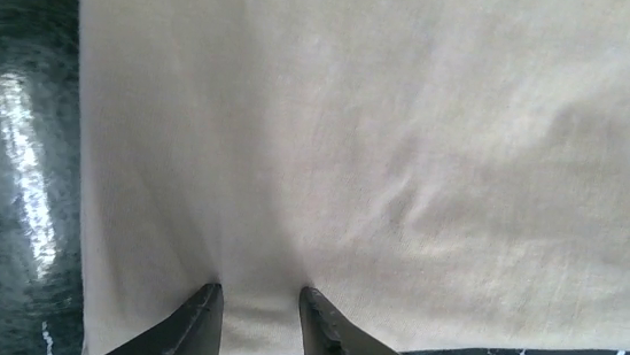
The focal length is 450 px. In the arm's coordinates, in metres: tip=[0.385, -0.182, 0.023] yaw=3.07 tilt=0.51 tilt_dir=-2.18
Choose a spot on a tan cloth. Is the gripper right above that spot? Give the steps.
Tan cloth: at (396, 137)
Spot straight below the gripper: (256, 295)
Error right in the picture ~ 0.042 m
Error up in the picture ~ 0.052 m
Picture right, in the arm's axes = (cos(yaw), sin(yaw)) = (cos(3.07), sin(3.07)) = (-0.997, 0.072)
Picture up, in the arm's axes = (-sin(yaw), cos(yaw)) = (-0.072, -0.997)
Move = error right * picture right + error up * picture up = 0.042 * (-0.997, 0.072) + 0.052 * (-0.072, -0.997) = (-0.046, -0.049) m
Target = tip + move = (0.385, -0.182) + (-0.046, -0.049) = (0.339, -0.231) m
Distance to move = sqrt((-0.046)**2 + (-0.049)**2) = 0.067 m
Lined up (within 0.02 m)? 0.067 >= 0.02, so no
